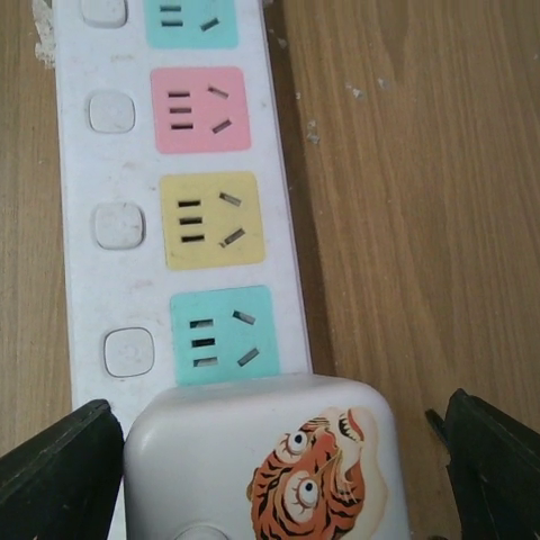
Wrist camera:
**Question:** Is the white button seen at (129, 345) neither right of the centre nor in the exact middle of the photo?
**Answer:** yes

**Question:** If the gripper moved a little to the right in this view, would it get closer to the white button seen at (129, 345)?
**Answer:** no

